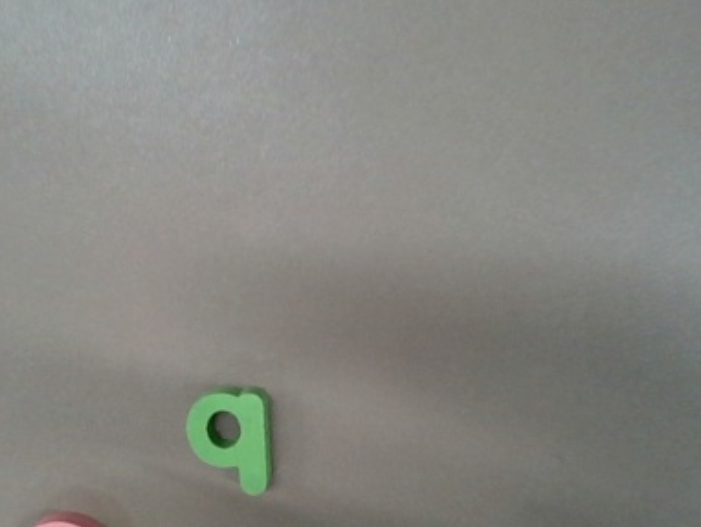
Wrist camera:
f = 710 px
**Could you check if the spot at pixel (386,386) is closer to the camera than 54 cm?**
yes

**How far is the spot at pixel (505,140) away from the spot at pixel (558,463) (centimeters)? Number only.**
9.8

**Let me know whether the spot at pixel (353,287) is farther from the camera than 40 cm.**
no

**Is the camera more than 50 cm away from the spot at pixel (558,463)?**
no

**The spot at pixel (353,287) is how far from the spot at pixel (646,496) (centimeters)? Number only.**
10.9

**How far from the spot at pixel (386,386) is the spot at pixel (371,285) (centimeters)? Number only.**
3.1

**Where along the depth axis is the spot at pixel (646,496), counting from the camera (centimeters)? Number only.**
22.1

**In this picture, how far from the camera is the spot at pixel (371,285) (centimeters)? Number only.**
21.5

